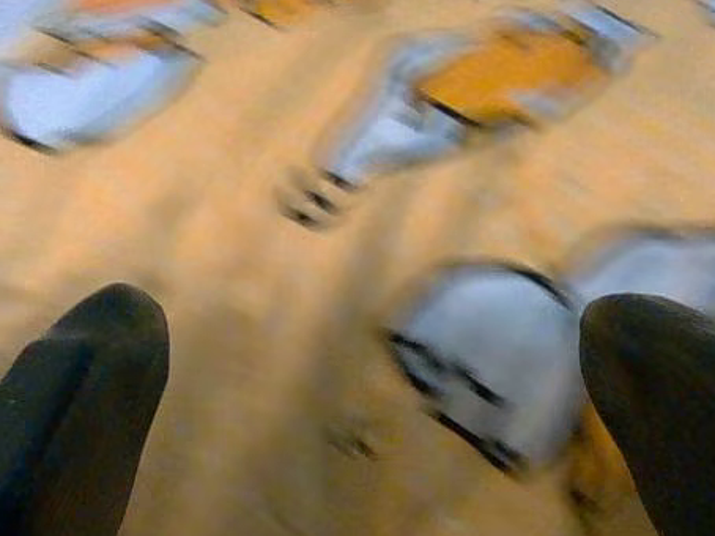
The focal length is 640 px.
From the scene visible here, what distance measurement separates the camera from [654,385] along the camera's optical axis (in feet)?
0.284

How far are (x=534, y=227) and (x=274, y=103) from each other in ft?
0.518

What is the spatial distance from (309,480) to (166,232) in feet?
0.426

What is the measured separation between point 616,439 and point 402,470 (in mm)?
180

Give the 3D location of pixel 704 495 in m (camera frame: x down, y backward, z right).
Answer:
(0.027, -0.077, 0.041)

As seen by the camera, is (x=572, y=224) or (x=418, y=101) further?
(x=418, y=101)

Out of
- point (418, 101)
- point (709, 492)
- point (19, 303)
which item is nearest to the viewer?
point (709, 492)

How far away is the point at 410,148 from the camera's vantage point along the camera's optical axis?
12.44 inches

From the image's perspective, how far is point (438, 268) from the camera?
279mm

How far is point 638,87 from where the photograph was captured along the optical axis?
35.9cm

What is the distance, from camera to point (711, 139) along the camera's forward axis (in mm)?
324

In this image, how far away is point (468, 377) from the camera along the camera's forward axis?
271 millimetres

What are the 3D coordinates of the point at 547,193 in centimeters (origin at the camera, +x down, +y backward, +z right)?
(-3.5, -30.4, 8.9)

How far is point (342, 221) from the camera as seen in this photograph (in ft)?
0.943

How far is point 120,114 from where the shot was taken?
0.351 m

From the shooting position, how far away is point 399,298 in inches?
10.80

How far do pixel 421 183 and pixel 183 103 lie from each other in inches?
5.87

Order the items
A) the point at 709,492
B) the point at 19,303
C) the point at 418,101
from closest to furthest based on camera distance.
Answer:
the point at 709,492, the point at 19,303, the point at 418,101

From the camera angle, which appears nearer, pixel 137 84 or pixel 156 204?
pixel 156 204

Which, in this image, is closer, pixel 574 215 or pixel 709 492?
pixel 709 492

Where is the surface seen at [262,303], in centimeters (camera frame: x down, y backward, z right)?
(1.5, -26.3, -3.9)

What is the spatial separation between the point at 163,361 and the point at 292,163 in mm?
222

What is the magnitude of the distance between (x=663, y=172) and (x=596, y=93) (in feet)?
0.223
